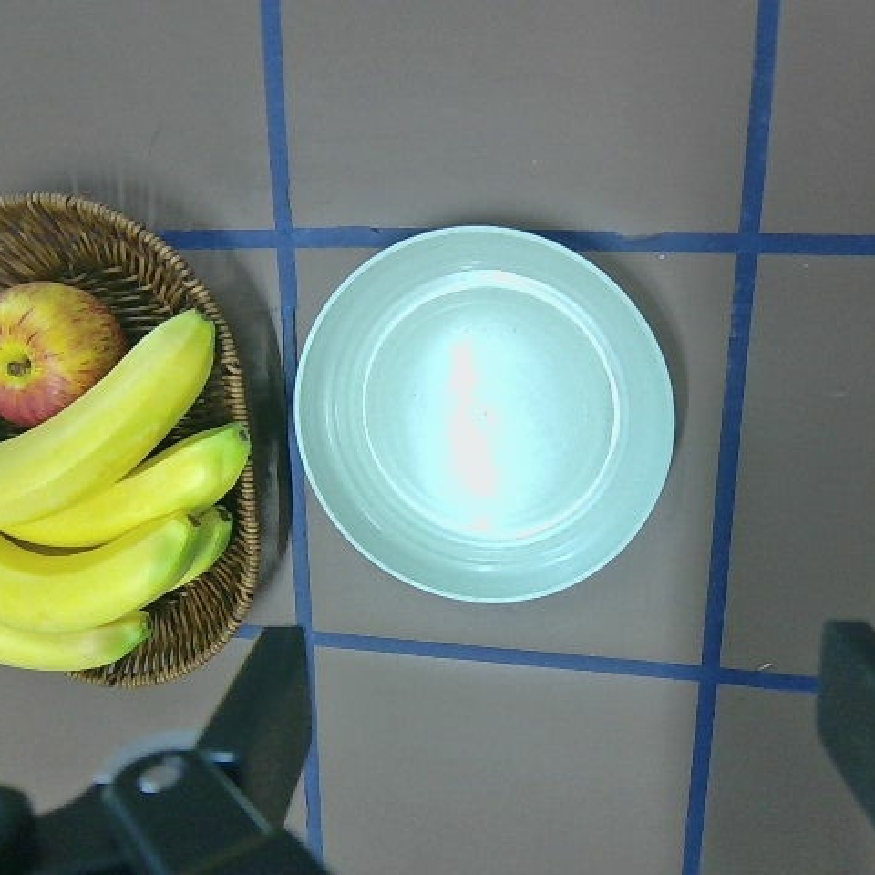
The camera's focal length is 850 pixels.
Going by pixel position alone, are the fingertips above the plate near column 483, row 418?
No.
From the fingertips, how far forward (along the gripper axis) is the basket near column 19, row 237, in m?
About 0.308 m.
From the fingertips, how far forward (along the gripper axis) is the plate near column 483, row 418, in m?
About 0.298 m.
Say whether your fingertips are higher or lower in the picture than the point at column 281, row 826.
Higher.
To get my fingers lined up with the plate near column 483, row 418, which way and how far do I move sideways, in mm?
Left: 27 mm.
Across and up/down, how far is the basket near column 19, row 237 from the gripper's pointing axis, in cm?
Left: 27.4 cm; up: 8.1 cm.
